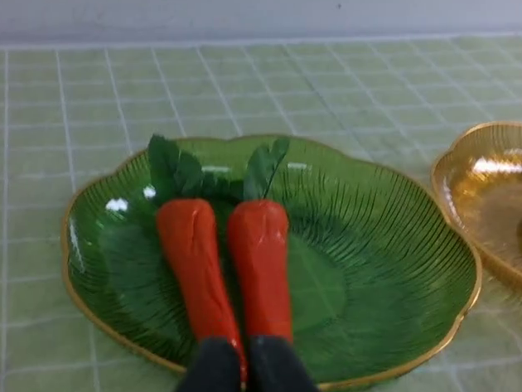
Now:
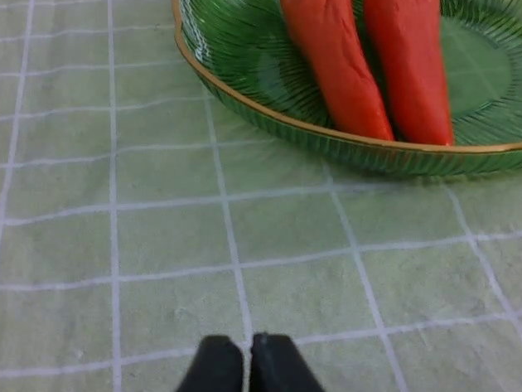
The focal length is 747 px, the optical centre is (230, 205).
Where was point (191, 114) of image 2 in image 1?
[75, 332]
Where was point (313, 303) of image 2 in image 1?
out of view
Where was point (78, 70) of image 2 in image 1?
out of view
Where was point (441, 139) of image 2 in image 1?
hidden
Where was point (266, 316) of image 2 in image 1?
out of view
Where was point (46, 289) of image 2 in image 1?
out of view
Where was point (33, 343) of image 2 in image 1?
out of view
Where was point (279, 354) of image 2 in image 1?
on the gripper
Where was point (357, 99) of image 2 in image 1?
[216, 329]
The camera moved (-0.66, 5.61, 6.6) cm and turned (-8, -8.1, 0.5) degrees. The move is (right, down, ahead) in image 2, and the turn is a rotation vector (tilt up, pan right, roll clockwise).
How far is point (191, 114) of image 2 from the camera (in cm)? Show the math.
Same point in image 1: (75, 332)
Lens distortion: small
With the camera's turn undone = (75, 332) rotated by (8, 8.1, -0.5) degrees = (185, 226)
Shift in y = 226 − 114 = 112 px
Pixels from centre = 226 − 205 = 21 px
Depth = (focal length × move down − pixels from centre × move ahead) ÷ shift = (747 × 5.61 − 21 × 6.6) ÷ 112 = (4190.67 − 138.6) ÷ 112 = 4052.07 ÷ 112 = 36.2 cm
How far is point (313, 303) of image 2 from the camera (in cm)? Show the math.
Same point in image 1: out of view, so can't triangulate
Depth ≈ 27.2 cm
